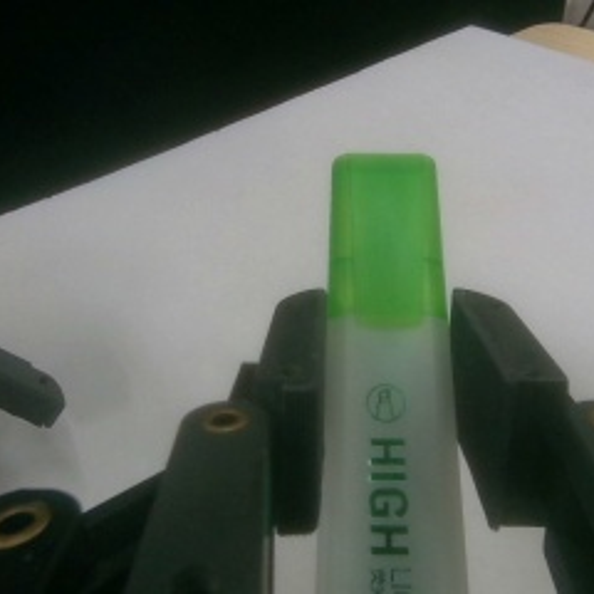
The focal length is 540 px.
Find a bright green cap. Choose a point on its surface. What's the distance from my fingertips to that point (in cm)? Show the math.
Where the fingertips would meet: at (382, 338), depth: about 11.2 cm
Bright green cap: at (387, 253), depth: about 9.0 cm
Forward = object depth - fingertip depth = 9.0 - 11.2 = -2.2 cm
Right of the fingertips: about -0.1 cm
Down from the fingertips: about -1.6 cm
Straight-line distance = sqrt(forward^2 + right^2 + down^2) = sqrt((-2.2)^2 + (-0.1)^2 + (-1.6)^2) = 2.7 cm
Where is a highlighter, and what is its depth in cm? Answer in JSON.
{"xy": [389, 545], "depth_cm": 7.2}
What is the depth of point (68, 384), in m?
0.236
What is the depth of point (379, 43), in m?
0.916
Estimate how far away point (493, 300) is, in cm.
9.5
